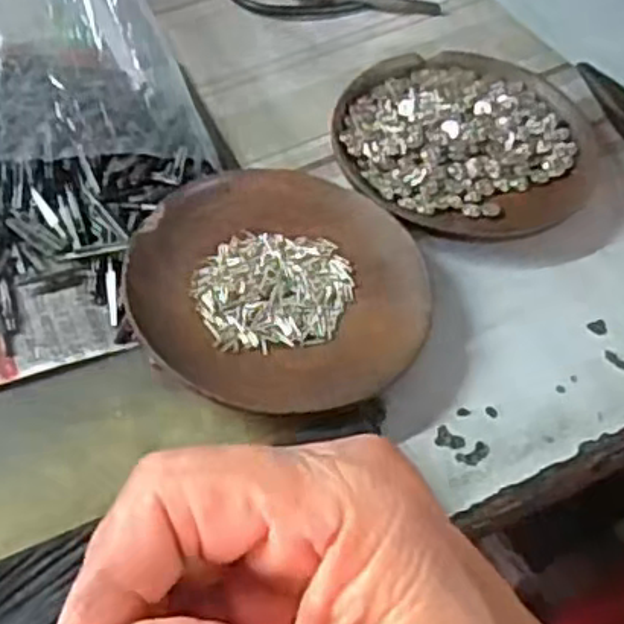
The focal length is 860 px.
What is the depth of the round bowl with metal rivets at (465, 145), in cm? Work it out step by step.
Opposite edges: (331, 145), (599, 145)
True span ≈ 12.2 cm
Span in pixels = 599 - 331 = 268 px
Depth = focal length * true span / span in pixels = 860 * 12.2 / 268 = 39.1 cm
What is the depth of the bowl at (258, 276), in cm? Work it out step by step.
Opposite edges: (123, 291), (431, 291)
True span ≈ 12.1 cm
Span in pixels = 431 - 123 = 308 px
Depth = focal length * true span / span in pixels = 860 * 12.1 / 308 = 33.8 cm
